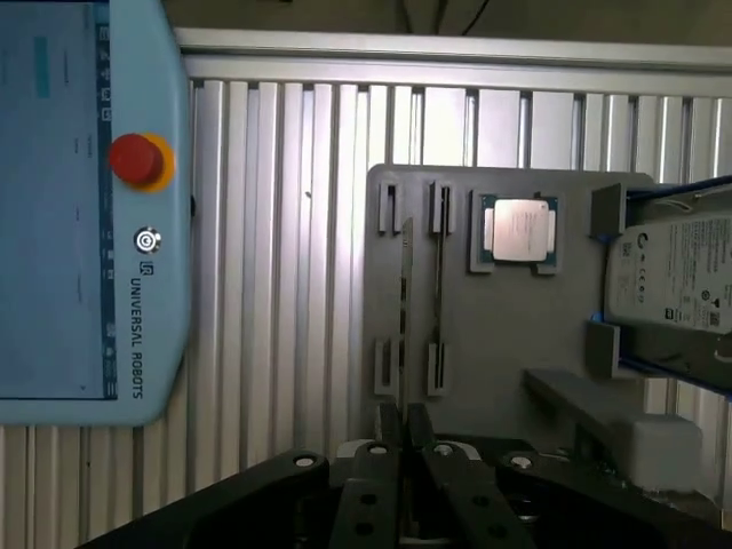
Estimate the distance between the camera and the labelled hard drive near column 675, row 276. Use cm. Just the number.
25.0
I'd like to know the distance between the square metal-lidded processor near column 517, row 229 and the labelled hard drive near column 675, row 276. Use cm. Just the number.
9.7
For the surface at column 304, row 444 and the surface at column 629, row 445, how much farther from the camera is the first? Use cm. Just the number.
14.0
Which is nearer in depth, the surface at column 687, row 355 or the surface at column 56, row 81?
surface at column 687, row 355
